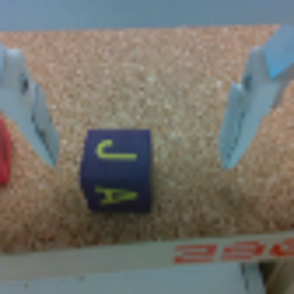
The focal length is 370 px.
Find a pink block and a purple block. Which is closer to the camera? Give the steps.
Pink block: pixel (8, 152), depth ≈ 22.1 cm
Purple block: pixel (117, 173), depth ≈ 17.4 cm
Compare the depths: 17.4 < 22.1
Answer: purple block
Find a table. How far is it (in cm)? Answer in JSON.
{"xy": [166, 71], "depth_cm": 27.7}
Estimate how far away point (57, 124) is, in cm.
24.9
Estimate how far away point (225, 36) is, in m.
0.297
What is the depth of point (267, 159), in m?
0.223
